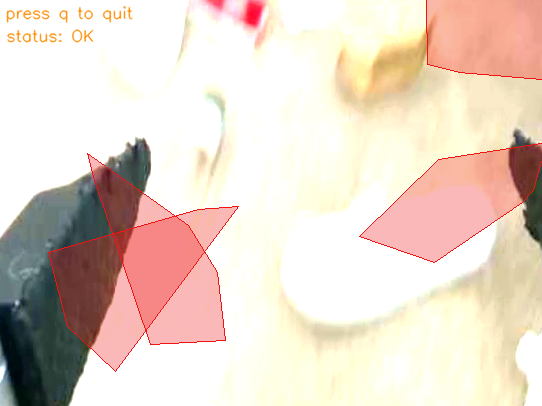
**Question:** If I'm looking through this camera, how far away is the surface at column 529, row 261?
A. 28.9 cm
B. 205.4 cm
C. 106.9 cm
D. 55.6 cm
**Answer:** D

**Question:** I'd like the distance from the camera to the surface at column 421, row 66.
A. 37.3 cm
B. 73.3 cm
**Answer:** B

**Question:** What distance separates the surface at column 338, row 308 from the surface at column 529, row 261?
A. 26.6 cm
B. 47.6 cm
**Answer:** A

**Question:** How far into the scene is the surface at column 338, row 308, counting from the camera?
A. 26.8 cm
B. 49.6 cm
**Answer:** B

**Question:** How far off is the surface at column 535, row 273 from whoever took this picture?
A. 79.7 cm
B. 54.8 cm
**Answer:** B

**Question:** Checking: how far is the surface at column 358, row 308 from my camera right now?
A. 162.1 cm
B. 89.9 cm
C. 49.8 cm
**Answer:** C

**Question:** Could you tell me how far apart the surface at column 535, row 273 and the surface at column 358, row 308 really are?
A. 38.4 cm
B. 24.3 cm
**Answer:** B

